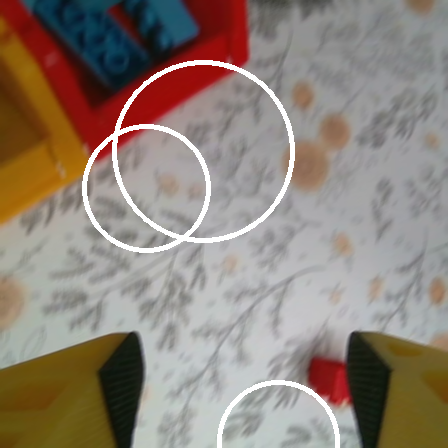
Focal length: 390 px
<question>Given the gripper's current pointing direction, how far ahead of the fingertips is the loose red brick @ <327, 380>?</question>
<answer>11.6 centimetres.</answer>
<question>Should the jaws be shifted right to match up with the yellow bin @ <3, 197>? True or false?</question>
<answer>False.</answer>
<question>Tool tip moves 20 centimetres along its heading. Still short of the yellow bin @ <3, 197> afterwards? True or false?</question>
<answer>False.</answer>
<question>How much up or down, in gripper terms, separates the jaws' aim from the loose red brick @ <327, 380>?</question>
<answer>Down 14.7 centimetres.</answer>
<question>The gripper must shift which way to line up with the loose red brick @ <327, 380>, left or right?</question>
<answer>Right.</answer>
